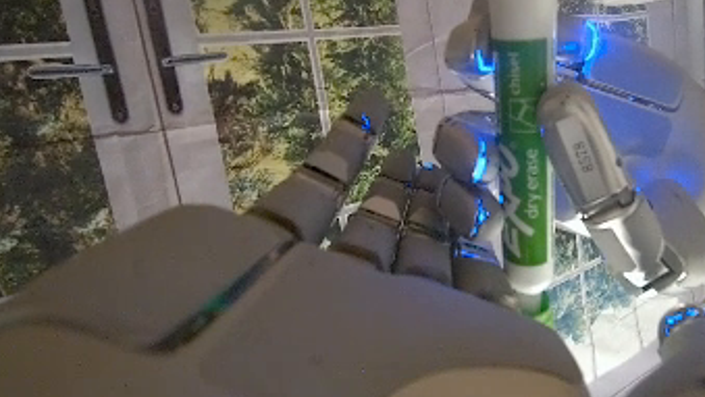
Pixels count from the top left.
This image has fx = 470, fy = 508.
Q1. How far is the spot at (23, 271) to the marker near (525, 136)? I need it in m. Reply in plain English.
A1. Looks like 0.508 meters.

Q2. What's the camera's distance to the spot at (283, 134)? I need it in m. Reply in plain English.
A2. Around 0.562 meters.

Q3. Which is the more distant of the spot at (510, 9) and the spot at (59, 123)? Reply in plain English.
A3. The spot at (59, 123), I'd say.

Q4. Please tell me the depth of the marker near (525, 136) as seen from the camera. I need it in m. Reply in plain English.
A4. 0.120 meters or so.

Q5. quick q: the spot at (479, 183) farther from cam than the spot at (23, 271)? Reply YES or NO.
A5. NO

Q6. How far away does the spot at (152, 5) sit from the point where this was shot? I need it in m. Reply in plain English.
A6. Its depth is about 0.506 meters.

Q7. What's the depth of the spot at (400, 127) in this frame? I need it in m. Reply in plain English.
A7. The spot at (400, 127) sits about 0.611 meters away.

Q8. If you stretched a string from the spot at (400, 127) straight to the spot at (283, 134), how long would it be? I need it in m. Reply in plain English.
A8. My estimate is 0.146 meters.

